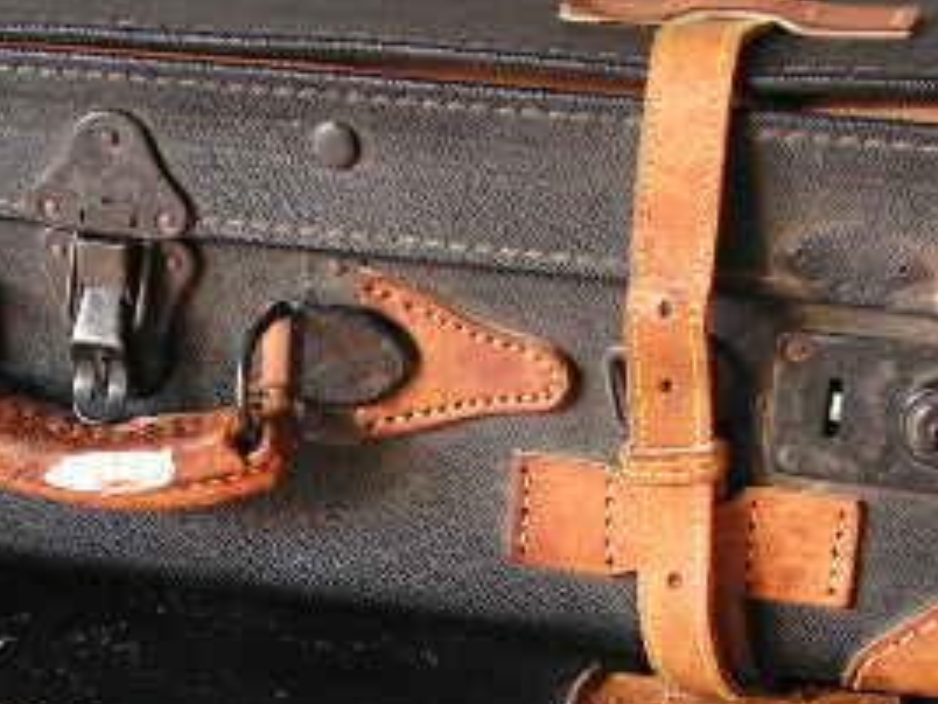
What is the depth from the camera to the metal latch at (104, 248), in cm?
69.0
